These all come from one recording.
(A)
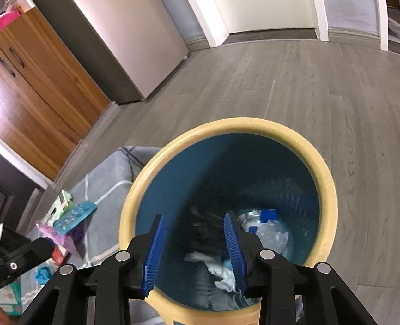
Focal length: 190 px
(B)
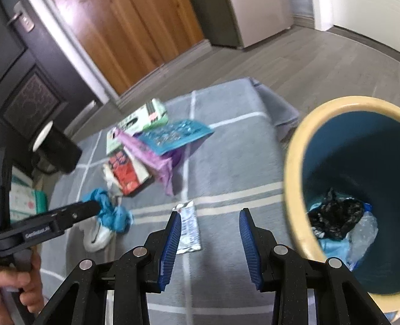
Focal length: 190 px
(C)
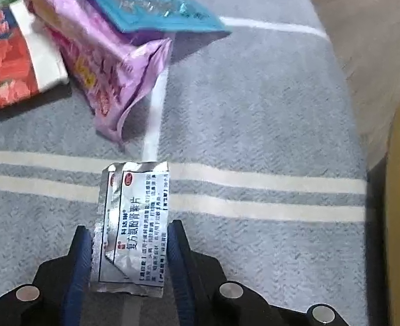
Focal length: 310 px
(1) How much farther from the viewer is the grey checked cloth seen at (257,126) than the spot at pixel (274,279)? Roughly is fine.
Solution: 4 cm.
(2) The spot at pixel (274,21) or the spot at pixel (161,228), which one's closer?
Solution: The spot at pixel (161,228).
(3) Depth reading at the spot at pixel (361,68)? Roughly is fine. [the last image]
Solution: 55 cm.
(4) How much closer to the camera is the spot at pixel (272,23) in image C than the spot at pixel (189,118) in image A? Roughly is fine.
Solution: 57 cm.
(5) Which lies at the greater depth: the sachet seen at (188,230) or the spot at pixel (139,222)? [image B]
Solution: The spot at pixel (139,222).
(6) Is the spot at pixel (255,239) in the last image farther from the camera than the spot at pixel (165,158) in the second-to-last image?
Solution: No.
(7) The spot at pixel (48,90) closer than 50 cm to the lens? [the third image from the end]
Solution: No.
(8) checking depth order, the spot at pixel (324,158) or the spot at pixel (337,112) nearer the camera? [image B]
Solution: The spot at pixel (337,112).
